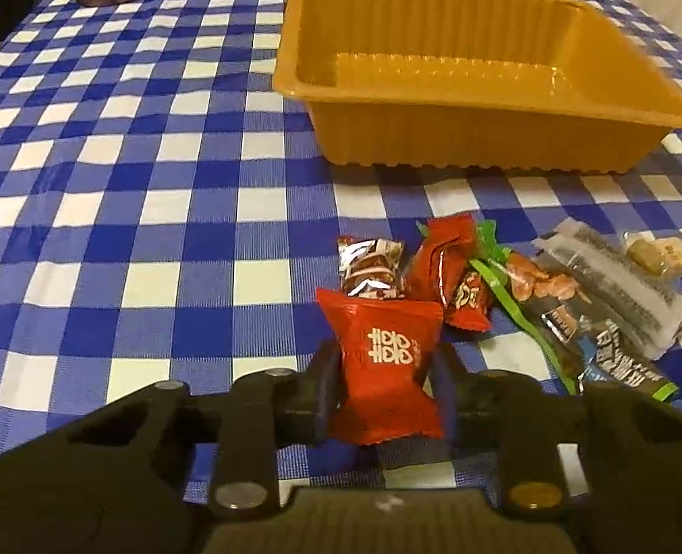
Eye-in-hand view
range to the red candy at pixel (386, 362) - 0.15 m
the spot at (556, 301)-the checked cloth at pixel (99, 207) closer to camera - the spot at (556, 301)
distance from camera to the spot at (97, 75) - 0.36 m
